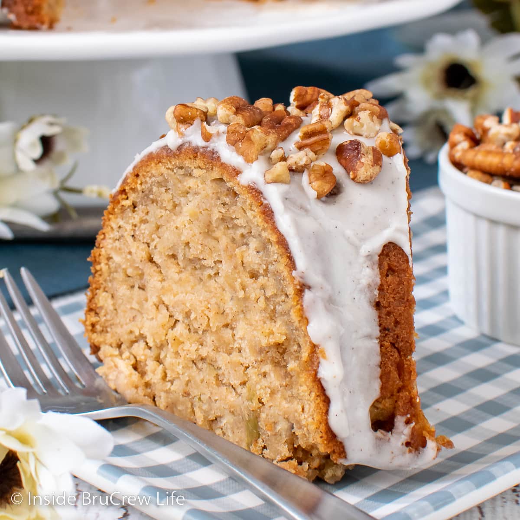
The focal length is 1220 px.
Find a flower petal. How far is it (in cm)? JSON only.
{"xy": [82, 433], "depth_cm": 25.3}
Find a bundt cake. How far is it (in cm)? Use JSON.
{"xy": [268, 280], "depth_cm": 28.7}
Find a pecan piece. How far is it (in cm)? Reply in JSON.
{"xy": [238, 112], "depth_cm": 29.8}
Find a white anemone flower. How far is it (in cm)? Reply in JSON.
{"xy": [47, 142], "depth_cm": 43.7}
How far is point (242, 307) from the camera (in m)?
0.296
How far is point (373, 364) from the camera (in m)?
0.287
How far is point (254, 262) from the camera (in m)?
0.289
